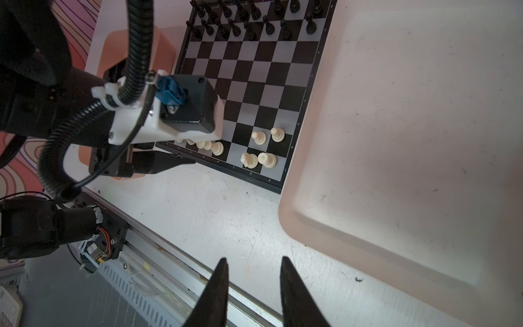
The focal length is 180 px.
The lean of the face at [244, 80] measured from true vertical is 89 degrees.
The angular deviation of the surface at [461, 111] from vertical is 90 degrees.
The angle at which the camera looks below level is 67 degrees.
